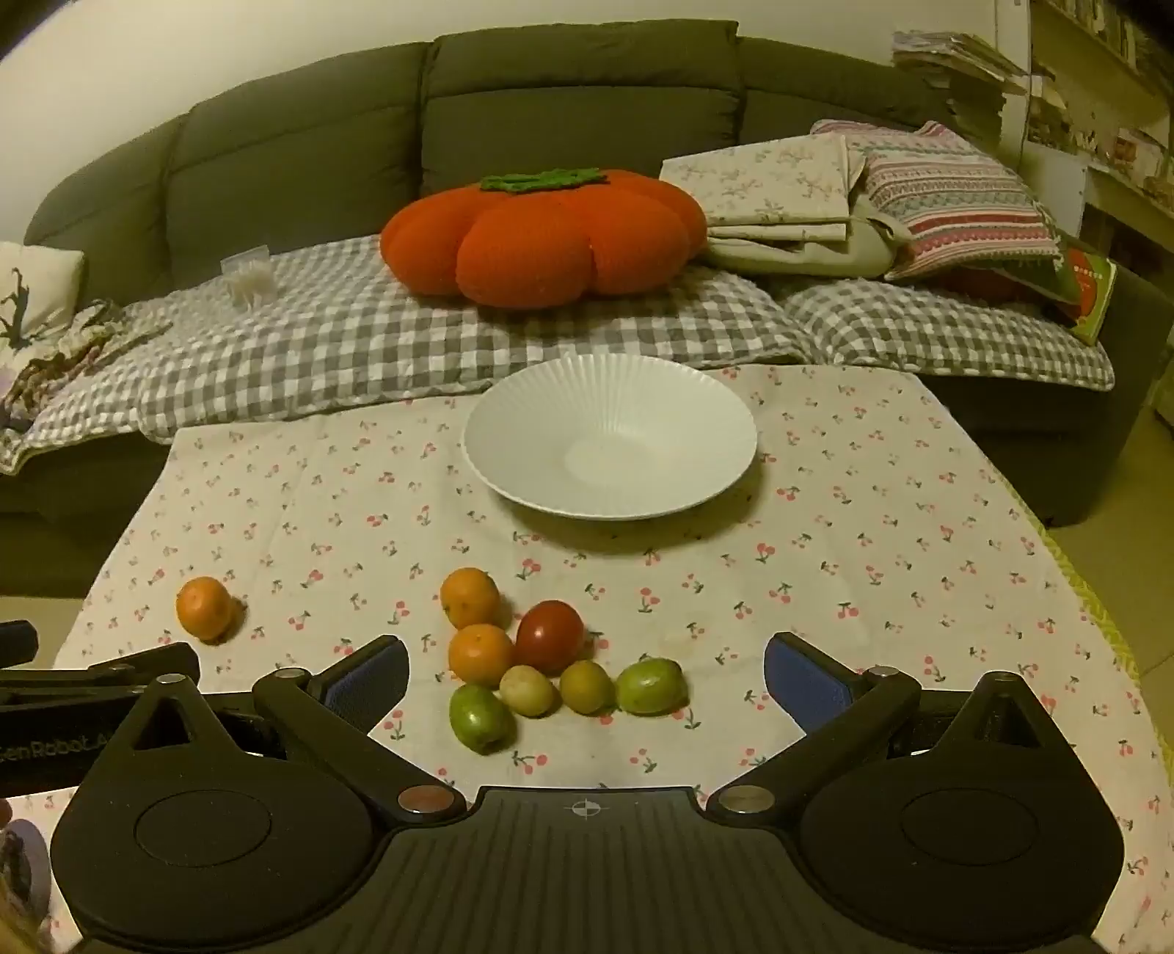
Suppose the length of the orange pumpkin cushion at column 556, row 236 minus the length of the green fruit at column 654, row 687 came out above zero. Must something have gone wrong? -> No.
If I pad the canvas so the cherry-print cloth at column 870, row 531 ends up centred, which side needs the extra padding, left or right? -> Right.
